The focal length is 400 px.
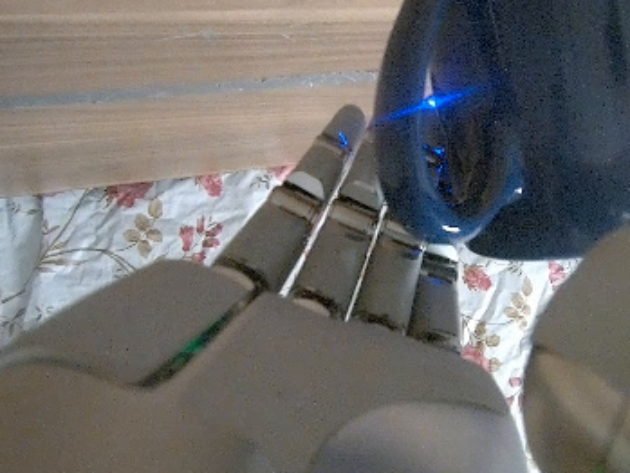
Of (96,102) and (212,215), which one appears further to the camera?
(212,215)

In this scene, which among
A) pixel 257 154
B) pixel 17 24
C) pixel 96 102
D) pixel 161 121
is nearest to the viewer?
pixel 17 24

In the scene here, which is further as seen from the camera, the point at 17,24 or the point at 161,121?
the point at 161,121

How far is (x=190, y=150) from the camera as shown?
45.4cm

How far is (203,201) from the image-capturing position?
0.57m

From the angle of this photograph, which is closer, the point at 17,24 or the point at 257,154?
the point at 17,24

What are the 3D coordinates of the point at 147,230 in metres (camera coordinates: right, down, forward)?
(-0.200, -0.008, 0.570)

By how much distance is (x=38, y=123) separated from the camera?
35.5 centimetres

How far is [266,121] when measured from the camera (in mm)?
389

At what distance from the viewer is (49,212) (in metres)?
0.57

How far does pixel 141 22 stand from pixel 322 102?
15.1 centimetres

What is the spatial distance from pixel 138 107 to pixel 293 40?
140 millimetres

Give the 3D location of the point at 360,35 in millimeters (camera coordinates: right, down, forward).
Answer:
(30, -118, 255)

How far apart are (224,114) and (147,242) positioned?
262 mm

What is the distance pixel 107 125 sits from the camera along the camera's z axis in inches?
14.48

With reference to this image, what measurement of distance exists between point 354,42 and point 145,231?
399 mm

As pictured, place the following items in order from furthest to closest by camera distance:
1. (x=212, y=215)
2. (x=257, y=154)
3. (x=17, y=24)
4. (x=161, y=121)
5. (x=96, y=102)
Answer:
1. (x=212, y=215)
2. (x=257, y=154)
3. (x=161, y=121)
4. (x=96, y=102)
5. (x=17, y=24)

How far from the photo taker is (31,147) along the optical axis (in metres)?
0.40

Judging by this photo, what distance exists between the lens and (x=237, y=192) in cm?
56.5

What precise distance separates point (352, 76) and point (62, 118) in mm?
214

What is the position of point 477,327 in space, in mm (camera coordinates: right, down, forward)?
(230, 121, 540)

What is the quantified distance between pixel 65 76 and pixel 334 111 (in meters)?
0.19

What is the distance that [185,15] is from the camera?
0.754 ft
